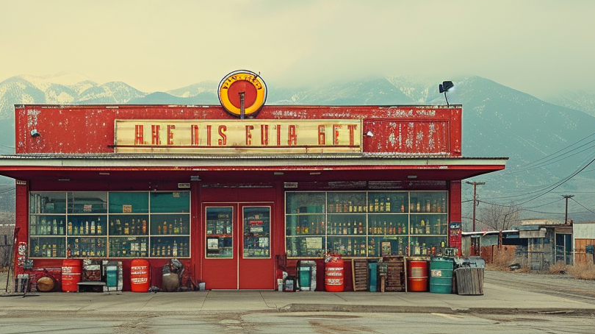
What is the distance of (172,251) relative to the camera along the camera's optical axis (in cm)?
2360

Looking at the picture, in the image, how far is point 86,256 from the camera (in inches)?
922

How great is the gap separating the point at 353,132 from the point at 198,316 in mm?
9347

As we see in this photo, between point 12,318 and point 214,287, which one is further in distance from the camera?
point 214,287

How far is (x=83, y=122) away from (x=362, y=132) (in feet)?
28.1

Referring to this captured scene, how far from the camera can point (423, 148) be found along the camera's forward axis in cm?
2498

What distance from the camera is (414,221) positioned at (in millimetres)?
24467

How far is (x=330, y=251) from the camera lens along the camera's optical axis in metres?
24.1

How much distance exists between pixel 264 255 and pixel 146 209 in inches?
149

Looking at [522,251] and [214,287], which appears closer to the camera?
[214,287]

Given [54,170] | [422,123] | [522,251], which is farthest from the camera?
[522,251]

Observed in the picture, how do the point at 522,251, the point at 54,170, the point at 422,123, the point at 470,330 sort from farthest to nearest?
the point at 522,251, the point at 422,123, the point at 54,170, the point at 470,330

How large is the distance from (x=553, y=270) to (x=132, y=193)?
117 feet

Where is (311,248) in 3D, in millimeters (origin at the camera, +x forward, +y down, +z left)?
(24004, 2437, -418)

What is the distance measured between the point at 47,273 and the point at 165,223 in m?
3.74

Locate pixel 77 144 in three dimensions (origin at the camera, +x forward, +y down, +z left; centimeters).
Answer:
(2386, -68, 672)

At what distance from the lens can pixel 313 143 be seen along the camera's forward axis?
79.6 feet

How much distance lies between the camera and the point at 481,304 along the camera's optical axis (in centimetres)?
2062

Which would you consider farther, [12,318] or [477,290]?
[477,290]

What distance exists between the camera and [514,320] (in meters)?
17.8

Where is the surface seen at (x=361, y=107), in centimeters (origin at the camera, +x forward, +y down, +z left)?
(2453, -182, -194)

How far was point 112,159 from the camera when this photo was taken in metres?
21.3

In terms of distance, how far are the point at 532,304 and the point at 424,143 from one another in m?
6.38
